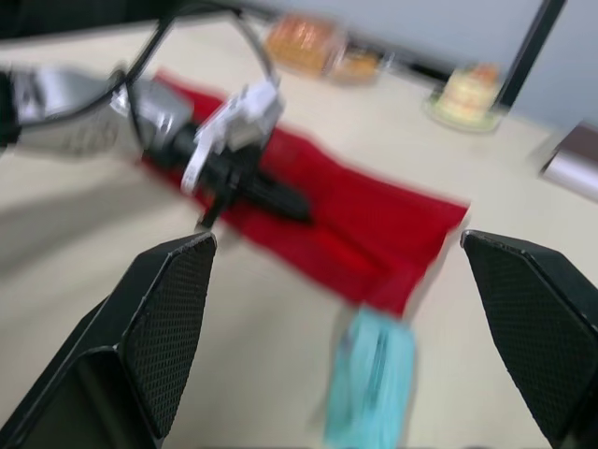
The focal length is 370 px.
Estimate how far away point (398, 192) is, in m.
0.380
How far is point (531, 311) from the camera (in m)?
0.072
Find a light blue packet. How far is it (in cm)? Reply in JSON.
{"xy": [370, 385], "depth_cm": 21.0}
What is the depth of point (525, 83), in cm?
75.6
